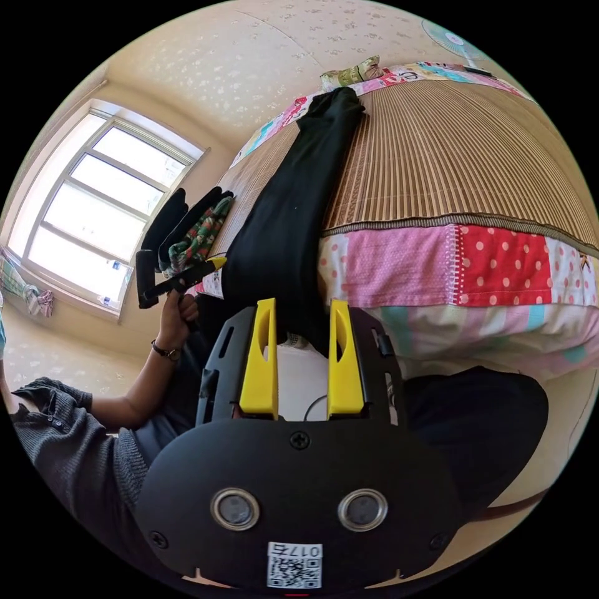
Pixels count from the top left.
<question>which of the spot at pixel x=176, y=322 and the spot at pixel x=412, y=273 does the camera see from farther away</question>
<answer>spot at pixel x=176, y=322</answer>
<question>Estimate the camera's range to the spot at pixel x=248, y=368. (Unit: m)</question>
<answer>0.072</answer>
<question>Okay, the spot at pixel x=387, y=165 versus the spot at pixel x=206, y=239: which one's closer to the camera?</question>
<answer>spot at pixel x=387, y=165</answer>
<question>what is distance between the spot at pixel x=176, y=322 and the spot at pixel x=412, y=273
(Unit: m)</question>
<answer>0.385</answer>
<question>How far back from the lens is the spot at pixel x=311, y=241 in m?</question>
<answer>0.210</answer>
